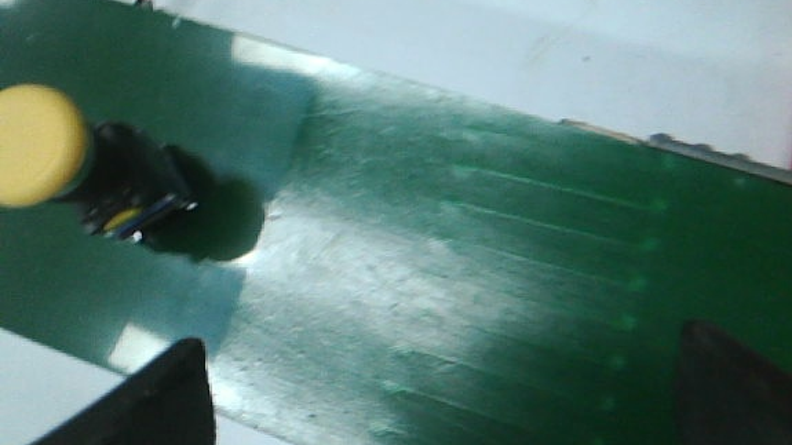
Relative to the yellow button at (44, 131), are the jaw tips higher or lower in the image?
lower
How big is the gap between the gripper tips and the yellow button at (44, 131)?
5.9 in
